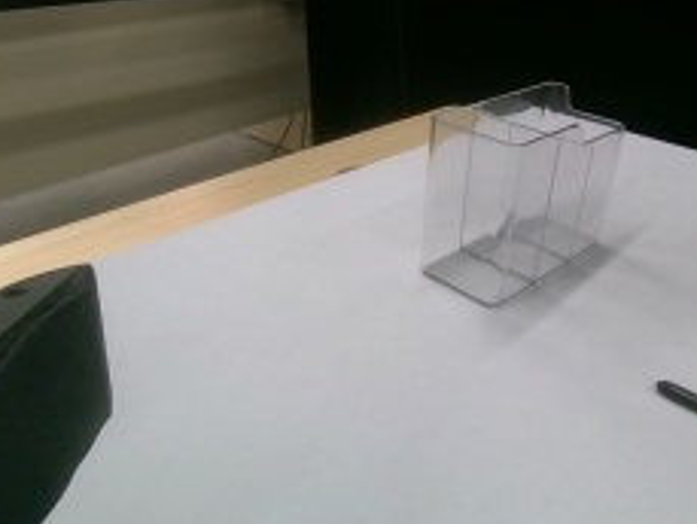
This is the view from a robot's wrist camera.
Question: Are the camera and point (211,89) separated by more than 900 mm? Return a boolean.
Answer: True

Question: In this picture, how far from the camera is the container located at (518,190) (mm)? Just the number.
Answer: 348

Question: Is point (692,364) at less than 210 mm from the camera? Return a boolean.
Answer: False

Question: What distance separates point (65,105) from the camera (mm)? Just the number.
Answer: 1487

Question: Tell me how far it is between the container located at (518,190) and point (223,74). Use mm. Just the number.
Answer: 1557

Question: Please verify whether the lens is less than 600 mm from point (467,162). Return a boolean.
Answer: True

Question: Depth reading at point (348,260) (mm)? Just the number.
Answer: 430

Question: Where along the depth axis is point (223,74), counting from the camera (mm)? Just the number.
Answer: 1772

